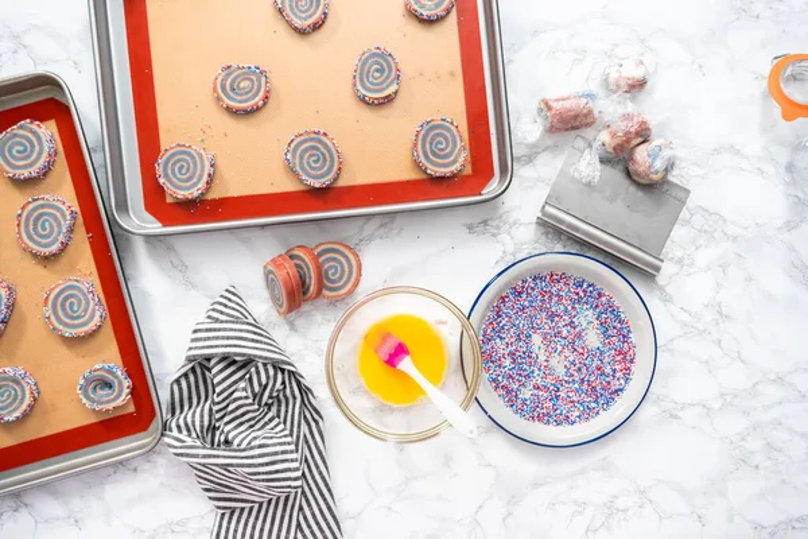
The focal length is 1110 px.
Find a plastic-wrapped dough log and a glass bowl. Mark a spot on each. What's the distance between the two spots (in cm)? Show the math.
Plastic-wrapped dough log: at (622, 135), depth ≈ 122.9 cm
Glass bowl: at (422, 410), depth ≈ 123.4 cm
Offset across the image ≈ 37.7 cm
Depth offset = 123.4 − 122.9 = 0.5 cm
Straight-line distance = √(offset across the image² + depth offset²) = √(37.7² + 0.5²) = 37.7 cm
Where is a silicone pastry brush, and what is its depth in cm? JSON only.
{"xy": [438, 398], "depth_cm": 117.6}
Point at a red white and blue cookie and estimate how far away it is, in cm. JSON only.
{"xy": [46, 225], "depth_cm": 120.6}
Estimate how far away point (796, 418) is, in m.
1.288
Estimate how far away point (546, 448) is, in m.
1.273
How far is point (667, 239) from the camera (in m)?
1.258
